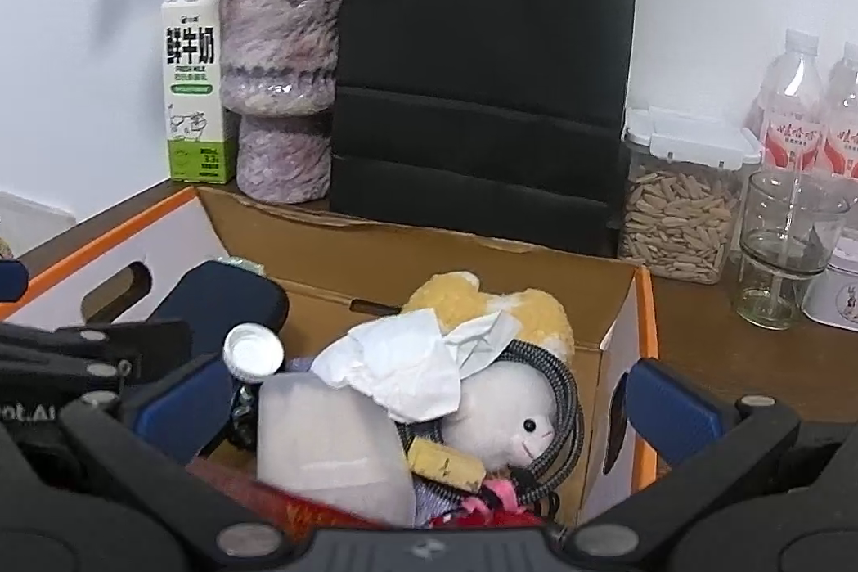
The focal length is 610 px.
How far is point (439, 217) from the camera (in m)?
0.540
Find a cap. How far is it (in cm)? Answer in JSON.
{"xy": [254, 352], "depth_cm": 28.9}
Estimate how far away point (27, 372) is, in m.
0.101
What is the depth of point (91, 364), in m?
0.120
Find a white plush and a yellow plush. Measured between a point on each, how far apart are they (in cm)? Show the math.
White plush: pixel (504, 419), depth ≈ 27.8 cm
Yellow plush: pixel (454, 297), depth ≈ 35.1 cm
Difference across the image ≈ 5.4 cm
Depth difference = 35.1 − 27.8 = 7.3 cm
Distance = √(difference across the image² + depth difference²) = √(5.4² + 7.3²) = 9.1 cm
